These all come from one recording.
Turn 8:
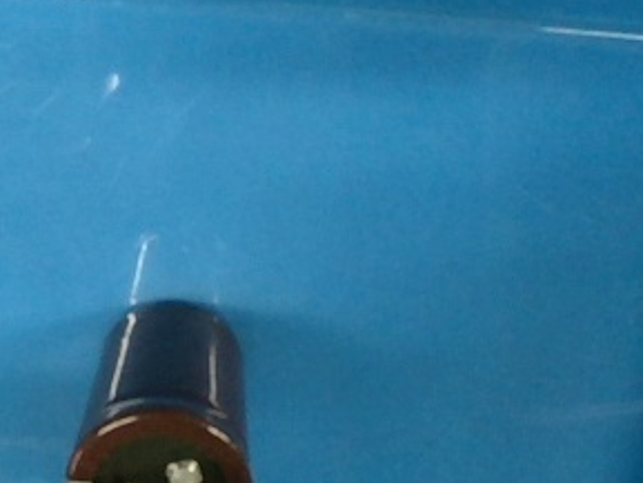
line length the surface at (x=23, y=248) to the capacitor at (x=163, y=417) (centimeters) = 5.4
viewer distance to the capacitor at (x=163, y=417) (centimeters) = 13.2
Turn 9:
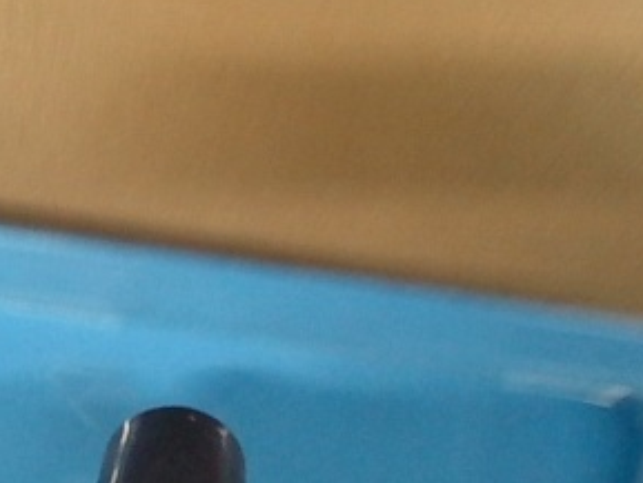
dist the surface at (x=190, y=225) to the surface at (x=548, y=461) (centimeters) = 10.7
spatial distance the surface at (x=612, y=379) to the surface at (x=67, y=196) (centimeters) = 12.6
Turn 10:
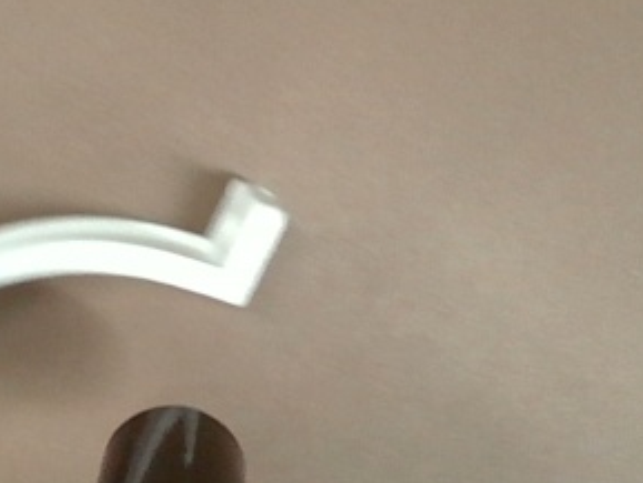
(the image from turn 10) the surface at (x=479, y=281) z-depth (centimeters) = 24.8
